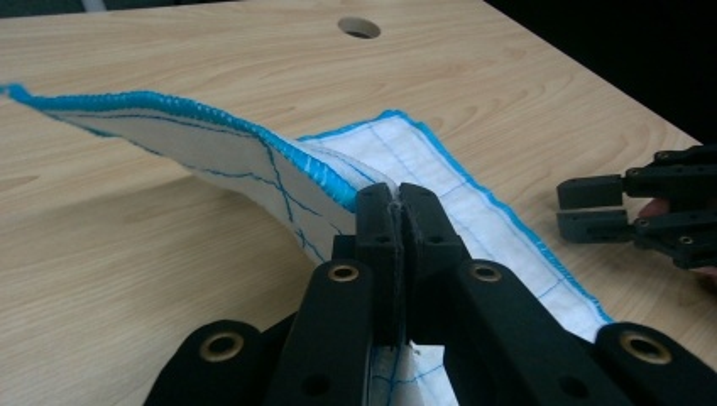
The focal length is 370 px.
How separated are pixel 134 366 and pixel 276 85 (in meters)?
0.237

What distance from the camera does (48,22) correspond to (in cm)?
31.7

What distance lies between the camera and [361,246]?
3.09 inches

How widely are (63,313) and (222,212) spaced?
0.092 metres

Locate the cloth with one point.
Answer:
[256, 161]

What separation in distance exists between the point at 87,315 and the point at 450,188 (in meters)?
0.234

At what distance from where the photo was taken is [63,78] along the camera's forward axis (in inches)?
10.89

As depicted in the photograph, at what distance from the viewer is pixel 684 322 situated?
9.51 inches

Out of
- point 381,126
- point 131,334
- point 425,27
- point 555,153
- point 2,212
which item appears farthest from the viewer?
point 425,27

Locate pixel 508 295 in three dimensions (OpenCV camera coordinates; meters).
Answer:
(0.027, 0.016, 0.065)

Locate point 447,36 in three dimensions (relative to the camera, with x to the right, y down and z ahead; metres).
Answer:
(0.108, -0.204, 0.447)

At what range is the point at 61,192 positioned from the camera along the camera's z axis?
21.6cm

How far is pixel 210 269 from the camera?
8.01 inches

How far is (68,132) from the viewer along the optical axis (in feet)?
0.804

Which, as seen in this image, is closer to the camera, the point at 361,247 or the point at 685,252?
the point at 361,247

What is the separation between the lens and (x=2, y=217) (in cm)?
20.0

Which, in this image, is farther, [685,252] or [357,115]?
[357,115]

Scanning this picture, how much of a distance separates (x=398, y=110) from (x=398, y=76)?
0.062m
